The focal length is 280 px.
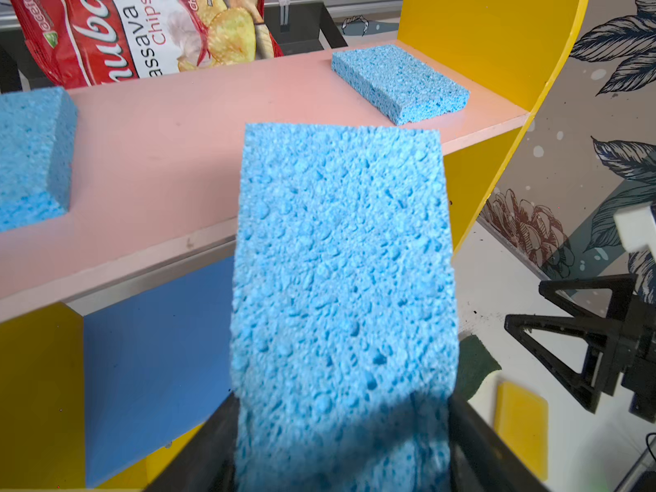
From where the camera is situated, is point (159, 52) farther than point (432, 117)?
Yes

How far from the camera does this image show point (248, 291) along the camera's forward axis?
0.297 feet

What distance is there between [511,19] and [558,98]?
0.409m

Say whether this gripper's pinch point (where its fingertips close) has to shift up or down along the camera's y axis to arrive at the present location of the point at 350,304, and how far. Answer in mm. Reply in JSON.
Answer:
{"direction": "up", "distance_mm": 32}

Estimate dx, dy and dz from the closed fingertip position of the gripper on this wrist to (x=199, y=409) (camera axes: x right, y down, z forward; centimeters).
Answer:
(-15.4, 13.1, 24.3)

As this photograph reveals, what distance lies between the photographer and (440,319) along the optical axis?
0.086 m

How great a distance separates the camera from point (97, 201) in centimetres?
16.3

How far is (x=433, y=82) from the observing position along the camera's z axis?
0.238 m

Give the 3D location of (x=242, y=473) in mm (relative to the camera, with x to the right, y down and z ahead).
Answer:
(-24, 61, 82)

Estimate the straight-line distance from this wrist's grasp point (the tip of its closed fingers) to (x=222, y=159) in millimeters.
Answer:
158

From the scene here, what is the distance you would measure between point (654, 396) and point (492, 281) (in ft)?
1.477

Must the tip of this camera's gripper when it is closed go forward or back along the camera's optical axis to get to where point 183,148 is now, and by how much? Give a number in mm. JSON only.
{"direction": "forward", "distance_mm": 100}

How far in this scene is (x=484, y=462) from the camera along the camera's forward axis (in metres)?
0.065

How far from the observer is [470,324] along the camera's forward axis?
550 mm

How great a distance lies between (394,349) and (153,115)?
0.240 m

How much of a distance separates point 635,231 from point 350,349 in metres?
0.251

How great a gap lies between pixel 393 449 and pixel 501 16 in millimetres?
322

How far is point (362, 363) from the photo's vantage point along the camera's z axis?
0.085 meters

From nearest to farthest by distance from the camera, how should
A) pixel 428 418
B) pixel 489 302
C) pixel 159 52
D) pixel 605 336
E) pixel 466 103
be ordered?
pixel 428 418, pixel 605 336, pixel 466 103, pixel 159 52, pixel 489 302

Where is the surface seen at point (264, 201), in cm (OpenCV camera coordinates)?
(-2.1, -1.4, 9.6)

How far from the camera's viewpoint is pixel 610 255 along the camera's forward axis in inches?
20.77

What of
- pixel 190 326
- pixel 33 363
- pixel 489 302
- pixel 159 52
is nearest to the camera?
pixel 33 363

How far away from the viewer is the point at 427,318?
87mm

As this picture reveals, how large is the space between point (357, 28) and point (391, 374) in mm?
618

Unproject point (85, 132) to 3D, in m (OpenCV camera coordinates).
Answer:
(-0.171, -0.075, 0.203)

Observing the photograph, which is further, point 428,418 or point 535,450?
point 535,450
